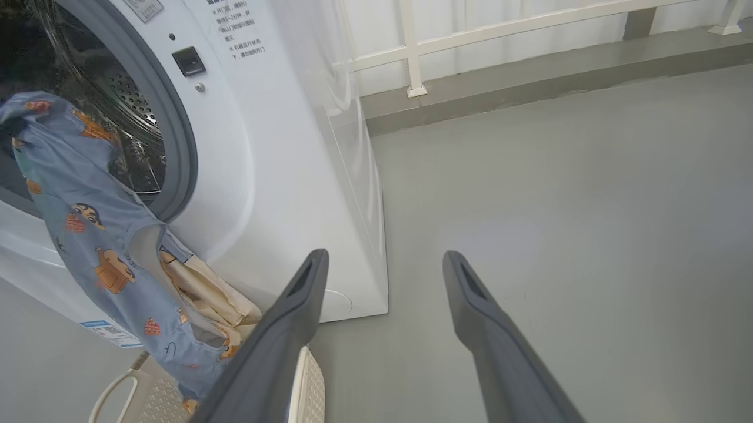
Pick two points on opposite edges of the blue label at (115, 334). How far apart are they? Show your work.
Physical span ≈ 9.9 cm
Endpoints: (91, 320), (137, 347)
Apparent span = √((137 - 91)² + (347 - 320)²) = 53 px
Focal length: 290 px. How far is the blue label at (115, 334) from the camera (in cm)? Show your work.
Distance from the camera = focal length × physical span / apparent span = 290 × 9.9 / 53 = 54.2 cm
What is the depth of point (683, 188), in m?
0.559
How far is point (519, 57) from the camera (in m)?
1.068
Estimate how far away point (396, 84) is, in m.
1.051
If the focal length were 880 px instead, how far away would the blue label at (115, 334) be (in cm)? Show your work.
Distance from the camera = focal length × physical span / apparent span = 880 × 9.9 / 53 = 164.4 cm
